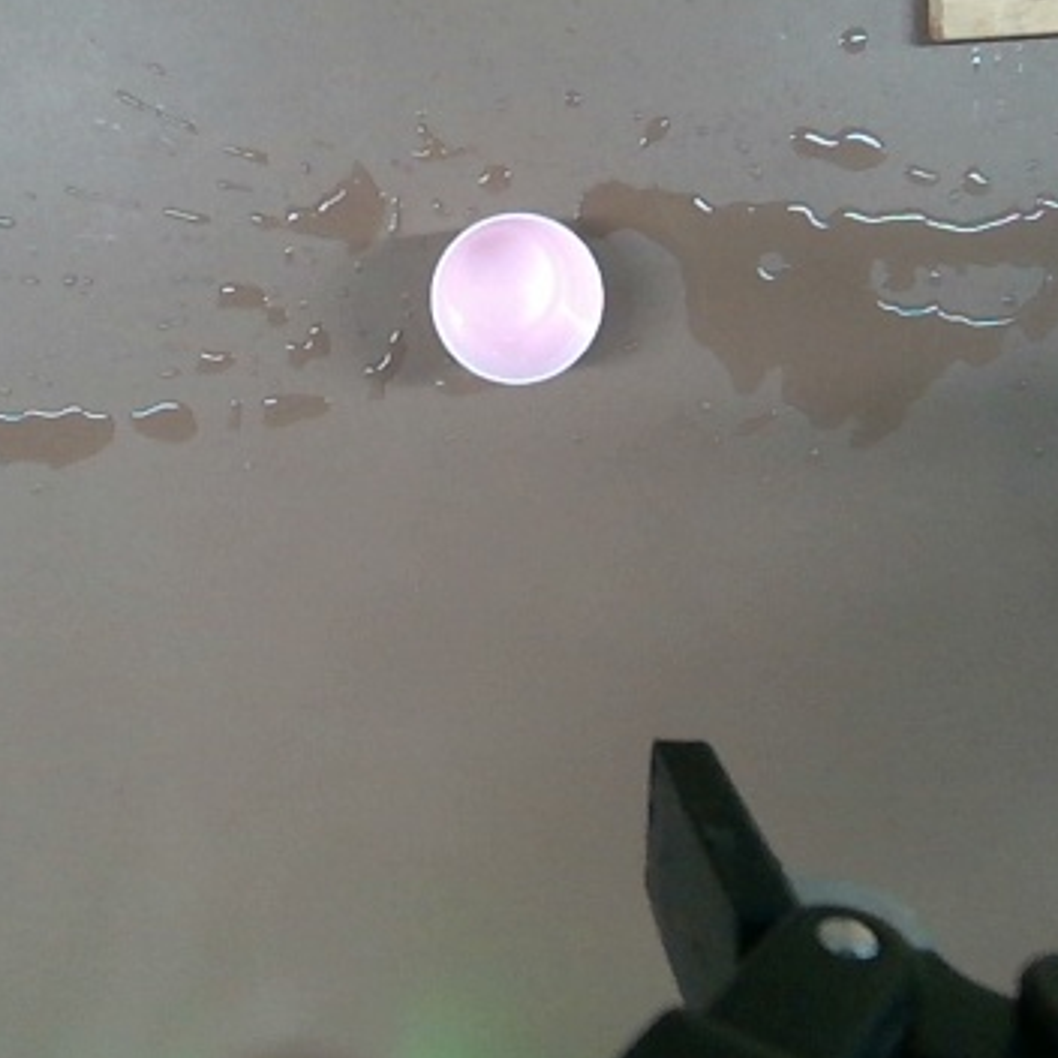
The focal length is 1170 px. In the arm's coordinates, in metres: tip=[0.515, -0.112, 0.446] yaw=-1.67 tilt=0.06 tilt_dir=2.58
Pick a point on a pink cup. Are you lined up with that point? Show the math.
Pink cup: at (515, 302)
Where the gripper would land: (386, 362)
Error right in the image: about 0.065 m
Error up in the image: about 0.035 m
Image right, in the arm's axes = (cos(yaw), sin(yaw)) = (cos(-1.67), sin(-1.67)) = (-0.099, -0.995)
Image up, in the arm's axes = (-sin(yaw), cos(yaw)) = (0.995, -0.099)
Move = error right * image right + error up * image up = 0.065 * (-0.099, -0.995) + 0.035 * (0.995, -0.099) = (0.028, -0.068) m
New position = tip + move = (0.515, -0.112) + (0.028, -0.068) = (0.543, -0.180) m
Length of the move = sqrt(0.028^2 + (-0.068)^2) = 0.074 m
Lined up (within 0.02 m)? 0.074 >= 0.02, so no
